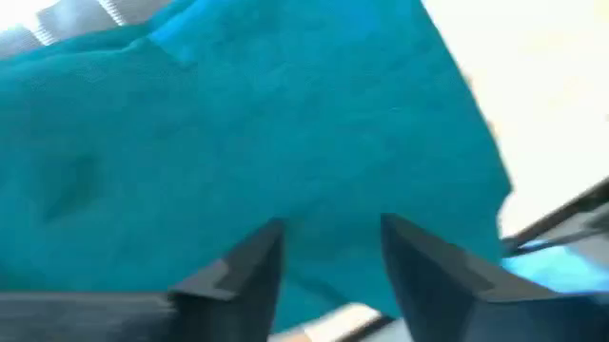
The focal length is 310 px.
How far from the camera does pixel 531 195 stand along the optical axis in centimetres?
26.6

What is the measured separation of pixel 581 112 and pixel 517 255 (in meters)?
0.13

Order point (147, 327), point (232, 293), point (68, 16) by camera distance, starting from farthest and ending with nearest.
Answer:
point (68, 16)
point (232, 293)
point (147, 327)

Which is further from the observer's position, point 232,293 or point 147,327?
point 232,293

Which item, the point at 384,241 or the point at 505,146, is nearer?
the point at 384,241

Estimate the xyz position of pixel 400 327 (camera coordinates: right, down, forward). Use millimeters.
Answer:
(86, 142, 283)

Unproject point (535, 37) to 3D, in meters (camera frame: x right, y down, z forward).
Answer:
(0.165, -0.099, 0.220)

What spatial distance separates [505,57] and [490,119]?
0.04 metres

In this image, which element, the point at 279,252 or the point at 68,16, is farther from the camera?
the point at 68,16

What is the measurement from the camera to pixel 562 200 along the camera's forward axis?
0.27 m

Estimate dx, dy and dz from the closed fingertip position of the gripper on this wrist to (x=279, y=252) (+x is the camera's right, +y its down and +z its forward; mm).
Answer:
(-18, 4, -17)

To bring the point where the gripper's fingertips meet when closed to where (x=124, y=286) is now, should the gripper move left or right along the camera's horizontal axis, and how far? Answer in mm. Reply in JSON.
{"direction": "left", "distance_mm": 90}

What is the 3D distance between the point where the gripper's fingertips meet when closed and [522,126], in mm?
216

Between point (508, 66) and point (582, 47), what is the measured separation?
0.06 m

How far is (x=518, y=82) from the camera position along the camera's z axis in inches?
9.02

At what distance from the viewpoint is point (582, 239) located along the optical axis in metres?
0.28

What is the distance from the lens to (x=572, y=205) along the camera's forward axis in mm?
277

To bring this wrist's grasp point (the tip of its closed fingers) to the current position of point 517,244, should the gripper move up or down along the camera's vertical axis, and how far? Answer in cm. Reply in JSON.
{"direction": "down", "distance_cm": 4.6}

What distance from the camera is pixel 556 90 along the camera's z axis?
0.778 feet

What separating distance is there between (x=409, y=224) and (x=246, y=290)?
5.6 cm

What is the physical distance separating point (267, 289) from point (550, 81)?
0.27 metres

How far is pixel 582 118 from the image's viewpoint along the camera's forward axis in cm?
25.0

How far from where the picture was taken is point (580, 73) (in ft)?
0.78

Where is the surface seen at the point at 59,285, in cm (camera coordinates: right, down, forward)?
(-10.6, 4.8, 13.0)

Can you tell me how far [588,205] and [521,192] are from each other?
0.248 feet

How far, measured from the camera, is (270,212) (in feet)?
0.44

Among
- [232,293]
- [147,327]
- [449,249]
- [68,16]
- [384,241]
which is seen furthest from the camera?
[68,16]
